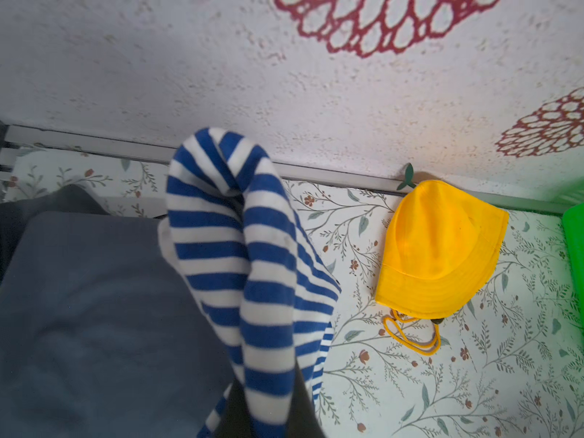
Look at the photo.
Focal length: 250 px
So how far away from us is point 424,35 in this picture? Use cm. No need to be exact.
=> 21 cm
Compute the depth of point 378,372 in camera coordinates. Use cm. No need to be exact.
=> 32 cm
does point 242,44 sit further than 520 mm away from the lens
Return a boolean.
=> False
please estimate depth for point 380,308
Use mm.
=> 346 mm
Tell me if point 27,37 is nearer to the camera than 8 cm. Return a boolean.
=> False
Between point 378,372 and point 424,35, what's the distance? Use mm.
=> 347 mm
